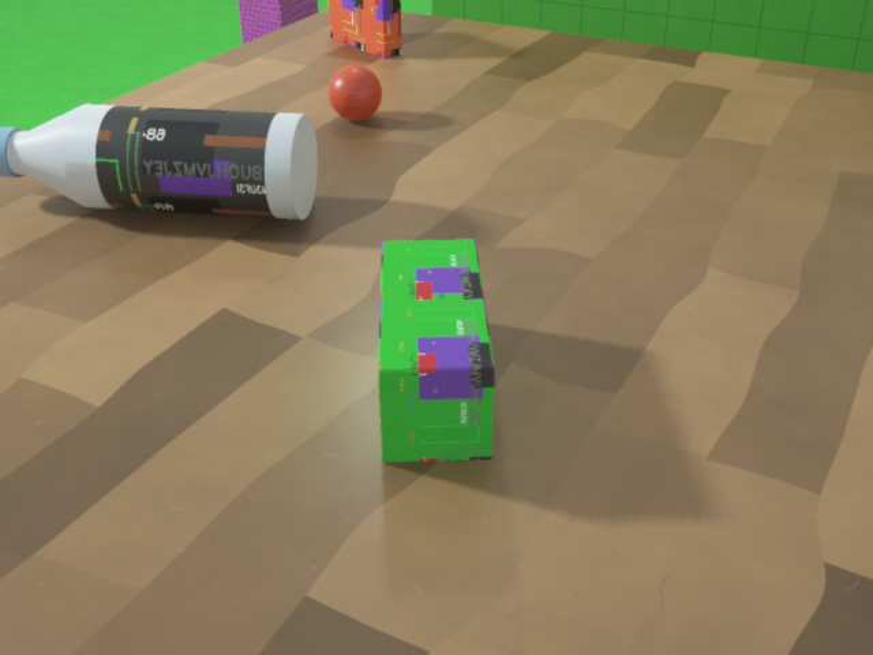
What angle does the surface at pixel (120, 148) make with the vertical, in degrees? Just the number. 34
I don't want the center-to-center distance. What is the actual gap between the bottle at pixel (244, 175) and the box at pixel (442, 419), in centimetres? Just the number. 11.1
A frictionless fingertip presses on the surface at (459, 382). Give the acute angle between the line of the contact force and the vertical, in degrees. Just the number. 90
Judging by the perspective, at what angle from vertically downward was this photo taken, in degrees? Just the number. 58
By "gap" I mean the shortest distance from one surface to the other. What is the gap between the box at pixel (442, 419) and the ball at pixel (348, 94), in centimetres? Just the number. 27.3
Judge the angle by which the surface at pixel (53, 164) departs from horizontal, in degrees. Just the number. 80
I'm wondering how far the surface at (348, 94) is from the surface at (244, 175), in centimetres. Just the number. 17.8
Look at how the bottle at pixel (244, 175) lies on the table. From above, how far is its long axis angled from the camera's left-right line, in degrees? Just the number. 8
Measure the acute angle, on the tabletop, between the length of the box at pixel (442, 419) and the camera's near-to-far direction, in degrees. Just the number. 2
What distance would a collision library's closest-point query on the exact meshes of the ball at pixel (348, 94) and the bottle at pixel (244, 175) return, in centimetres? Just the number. 11.5
